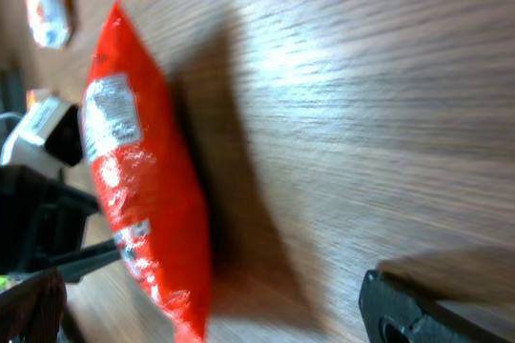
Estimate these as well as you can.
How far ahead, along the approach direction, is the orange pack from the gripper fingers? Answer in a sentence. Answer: In the gripper's forward direction, the gap from the tips to the orange pack measures 46 millimeters.
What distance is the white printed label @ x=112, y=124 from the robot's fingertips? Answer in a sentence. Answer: Right now, the white printed label @ x=112, y=124 is 75 millimeters from the gripper tips.
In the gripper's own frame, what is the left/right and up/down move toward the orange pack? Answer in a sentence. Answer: The planar move that aligns the end effector with the orange pack is 31 millimeters to the left and 24 millimeters up.
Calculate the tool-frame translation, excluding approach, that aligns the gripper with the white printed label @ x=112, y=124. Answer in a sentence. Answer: In gripper coordinates, pointing the fingers straight at the white printed label @ x=112, y=124 calls for a shift of 42 millimeters to the left and 36 millimeters up.
